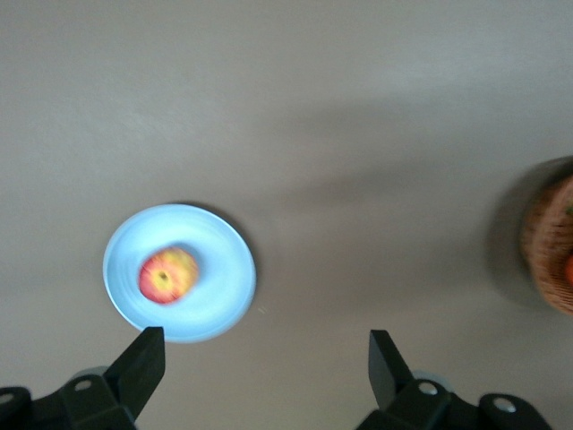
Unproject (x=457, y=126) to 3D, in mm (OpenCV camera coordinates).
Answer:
(233, -127, 477)

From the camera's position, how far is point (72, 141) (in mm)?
436

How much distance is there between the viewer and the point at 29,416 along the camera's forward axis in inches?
3.83

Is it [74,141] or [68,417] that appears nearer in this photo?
[68,417]

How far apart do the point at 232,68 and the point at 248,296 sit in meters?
0.302

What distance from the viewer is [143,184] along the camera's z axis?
1.502ft

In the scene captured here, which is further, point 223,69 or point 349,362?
point 349,362

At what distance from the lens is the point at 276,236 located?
1.621 ft

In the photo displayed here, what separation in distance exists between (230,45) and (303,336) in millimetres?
424

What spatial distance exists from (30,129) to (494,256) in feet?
2.203

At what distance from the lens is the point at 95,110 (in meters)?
0.429

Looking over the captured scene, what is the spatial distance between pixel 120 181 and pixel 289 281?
271 millimetres

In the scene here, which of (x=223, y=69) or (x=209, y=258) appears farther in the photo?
(x=209, y=258)

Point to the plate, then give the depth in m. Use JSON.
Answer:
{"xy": [218, 268], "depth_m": 0.491}

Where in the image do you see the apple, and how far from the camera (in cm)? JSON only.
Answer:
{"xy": [167, 273], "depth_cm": 42.8}

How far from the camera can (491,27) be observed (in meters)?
0.447

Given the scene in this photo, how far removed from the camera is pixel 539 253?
46.7 centimetres

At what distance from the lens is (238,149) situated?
0.458 m

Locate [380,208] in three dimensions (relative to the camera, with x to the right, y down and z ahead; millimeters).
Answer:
(131, -15, 497)
